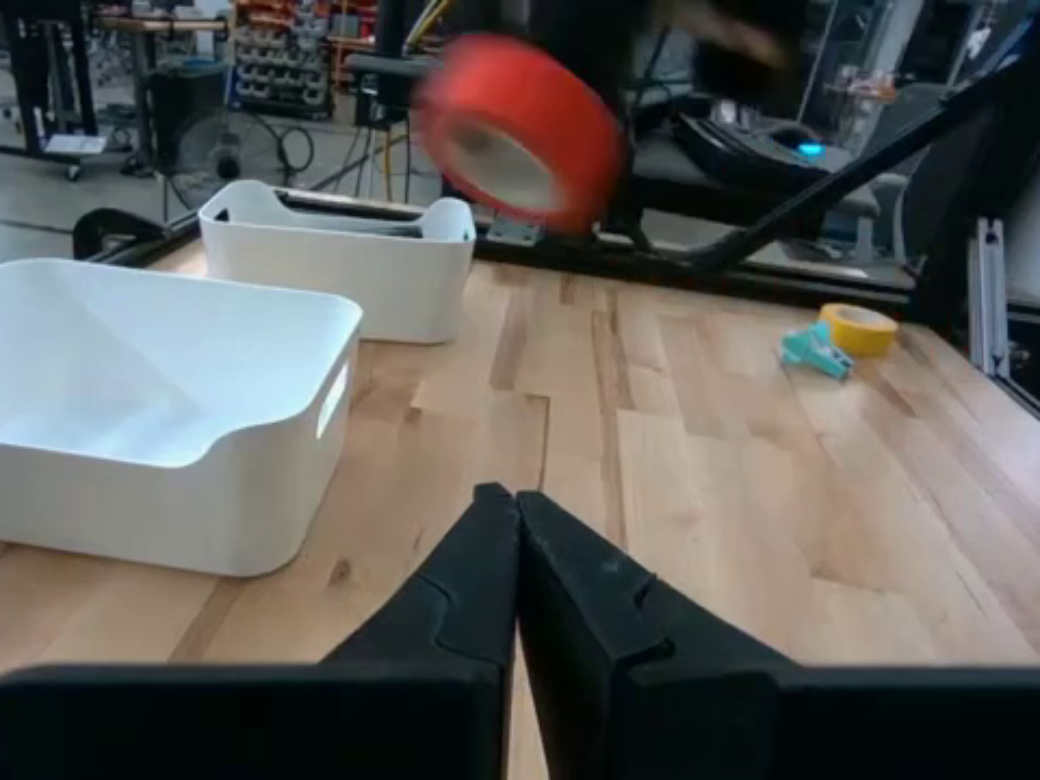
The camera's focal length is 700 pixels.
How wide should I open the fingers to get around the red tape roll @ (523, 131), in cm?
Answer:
4.7 cm.
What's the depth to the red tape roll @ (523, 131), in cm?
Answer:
20.2 cm.
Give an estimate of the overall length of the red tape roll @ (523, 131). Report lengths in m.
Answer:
0.067 m.
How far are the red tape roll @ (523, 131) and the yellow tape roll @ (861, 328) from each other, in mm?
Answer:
491 mm.
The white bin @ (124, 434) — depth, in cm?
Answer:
37.5 cm.
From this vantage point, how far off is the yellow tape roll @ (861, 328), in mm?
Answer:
575 mm.
